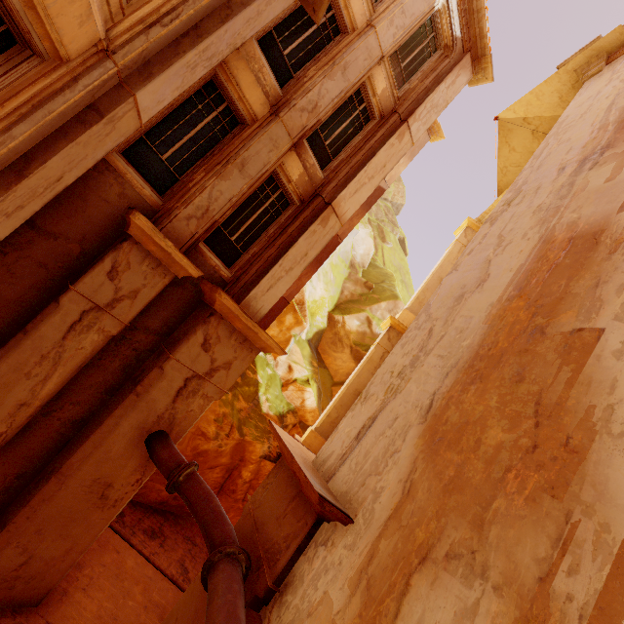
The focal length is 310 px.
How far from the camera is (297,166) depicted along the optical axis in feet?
26.6

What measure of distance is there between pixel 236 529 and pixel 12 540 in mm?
4210

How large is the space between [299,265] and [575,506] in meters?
7.15

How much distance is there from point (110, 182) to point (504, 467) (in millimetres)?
7484

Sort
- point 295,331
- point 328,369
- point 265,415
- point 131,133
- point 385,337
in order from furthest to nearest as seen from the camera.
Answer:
point 328,369, point 295,331, point 265,415, point 385,337, point 131,133

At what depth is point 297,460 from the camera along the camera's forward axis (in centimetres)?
538

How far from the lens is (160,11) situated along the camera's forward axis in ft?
13.0

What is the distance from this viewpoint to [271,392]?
1642 cm

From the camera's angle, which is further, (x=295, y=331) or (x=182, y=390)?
(x=295, y=331)

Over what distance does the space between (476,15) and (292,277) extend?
413 inches

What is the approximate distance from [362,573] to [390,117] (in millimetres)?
10954

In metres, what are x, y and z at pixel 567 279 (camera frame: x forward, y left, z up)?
(4.53, -3.71, 0.47)

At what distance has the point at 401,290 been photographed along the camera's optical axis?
118 feet

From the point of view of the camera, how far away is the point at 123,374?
22.8 ft

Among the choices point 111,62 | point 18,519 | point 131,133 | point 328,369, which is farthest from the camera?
point 328,369

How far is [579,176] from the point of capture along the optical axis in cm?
612

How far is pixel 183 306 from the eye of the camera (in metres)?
7.34

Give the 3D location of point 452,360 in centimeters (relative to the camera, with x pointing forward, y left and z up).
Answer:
(519, -234, -80)

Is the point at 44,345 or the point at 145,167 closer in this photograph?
the point at 44,345

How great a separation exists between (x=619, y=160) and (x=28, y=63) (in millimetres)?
8776

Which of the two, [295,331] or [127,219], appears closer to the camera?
[127,219]

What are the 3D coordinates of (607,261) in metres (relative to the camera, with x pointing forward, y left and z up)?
(4.21, -3.99, 0.68)

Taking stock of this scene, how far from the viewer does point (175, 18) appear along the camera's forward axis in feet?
13.5
